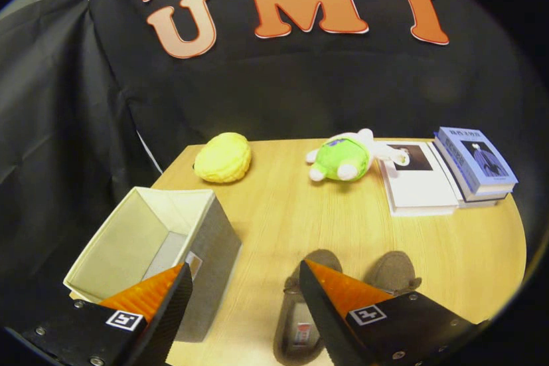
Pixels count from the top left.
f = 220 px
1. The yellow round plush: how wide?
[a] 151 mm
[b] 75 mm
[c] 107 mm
[a]
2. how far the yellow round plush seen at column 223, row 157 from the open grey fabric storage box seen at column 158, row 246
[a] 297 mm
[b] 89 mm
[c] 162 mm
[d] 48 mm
[a]
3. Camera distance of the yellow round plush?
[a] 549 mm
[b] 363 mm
[a]
